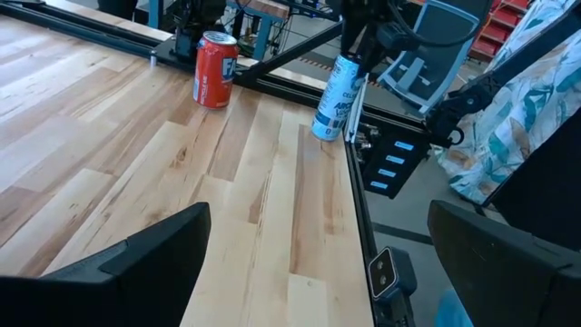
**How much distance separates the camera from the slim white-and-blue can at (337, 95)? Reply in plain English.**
Estimated at 20.4in.

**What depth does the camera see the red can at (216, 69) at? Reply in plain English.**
It's about 19.3in away.

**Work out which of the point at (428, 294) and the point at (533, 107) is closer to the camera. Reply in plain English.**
The point at (428, 294) is the nearer one.

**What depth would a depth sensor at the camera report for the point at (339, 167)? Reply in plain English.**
Estimated at 20.5in.

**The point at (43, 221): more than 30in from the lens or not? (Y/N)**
N.

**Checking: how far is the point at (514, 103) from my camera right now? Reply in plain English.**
About 78.1in from the camera.

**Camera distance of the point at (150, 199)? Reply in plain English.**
Depth: 13.7in.

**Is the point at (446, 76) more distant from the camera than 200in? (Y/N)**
N.

